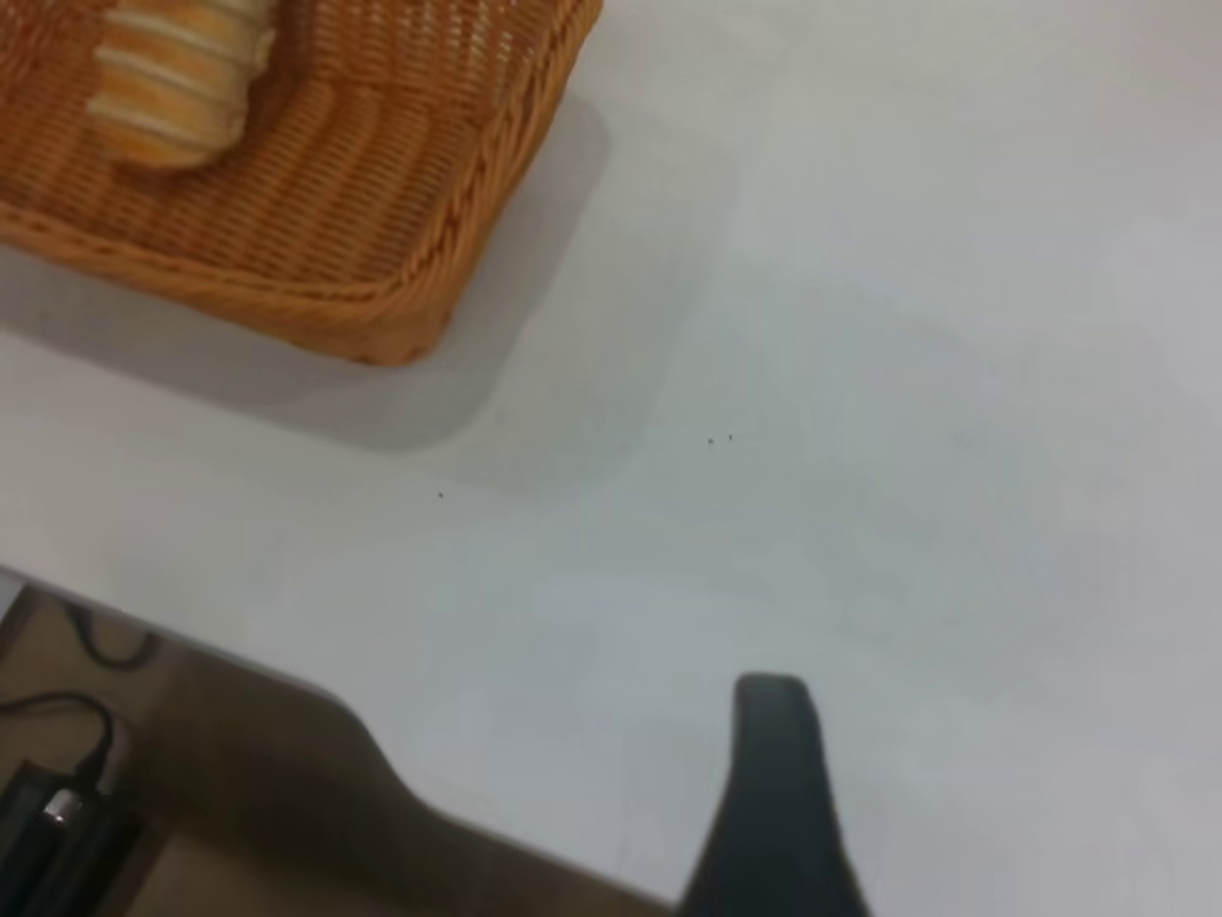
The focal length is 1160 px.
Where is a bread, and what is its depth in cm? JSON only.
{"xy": [180, 62], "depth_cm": 46.9}
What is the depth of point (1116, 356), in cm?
48.0
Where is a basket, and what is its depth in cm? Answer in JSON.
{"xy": [333, 237], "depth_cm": 48.3}
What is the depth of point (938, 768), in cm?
40.6
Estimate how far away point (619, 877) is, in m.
0.39
